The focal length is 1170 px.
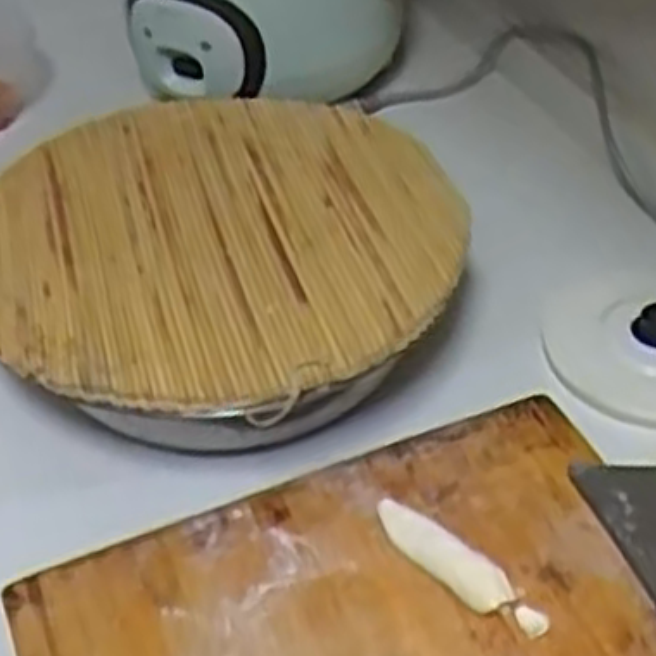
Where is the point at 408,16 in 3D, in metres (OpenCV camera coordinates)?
(0.073, -0.283, 1.049)

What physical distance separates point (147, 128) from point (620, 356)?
1.259ft

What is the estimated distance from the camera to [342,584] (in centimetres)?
66.0

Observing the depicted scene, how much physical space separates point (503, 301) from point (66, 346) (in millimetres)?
449

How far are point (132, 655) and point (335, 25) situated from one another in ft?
1.966

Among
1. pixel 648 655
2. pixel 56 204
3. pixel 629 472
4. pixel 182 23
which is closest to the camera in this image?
pixel 648 655

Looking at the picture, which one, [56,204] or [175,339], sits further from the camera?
[56,204]

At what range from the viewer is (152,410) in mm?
669

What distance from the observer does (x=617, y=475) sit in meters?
0.705

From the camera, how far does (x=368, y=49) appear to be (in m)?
1.063

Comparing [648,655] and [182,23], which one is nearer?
[648,655]

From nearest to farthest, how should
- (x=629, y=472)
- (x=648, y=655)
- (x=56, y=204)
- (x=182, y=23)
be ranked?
1. (x=648, y=655)
2. (x=629, y=472)
3. (x=56, y=204)
4. (x=182, y=23)

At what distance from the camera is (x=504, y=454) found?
2.376ft

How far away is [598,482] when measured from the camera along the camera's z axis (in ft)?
2.265

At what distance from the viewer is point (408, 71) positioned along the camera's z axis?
1098 millimetres

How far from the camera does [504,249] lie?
103.3 centimetres

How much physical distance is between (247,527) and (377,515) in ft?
0.250

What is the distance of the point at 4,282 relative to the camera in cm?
76.8

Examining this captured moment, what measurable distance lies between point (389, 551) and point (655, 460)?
18.8 centimetres

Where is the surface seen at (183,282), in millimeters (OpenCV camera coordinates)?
(-91, -29, 735)

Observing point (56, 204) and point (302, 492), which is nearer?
point (302, 492)

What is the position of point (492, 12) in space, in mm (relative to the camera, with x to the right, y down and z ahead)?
(152, -290, 1061)

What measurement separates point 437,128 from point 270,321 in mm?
454
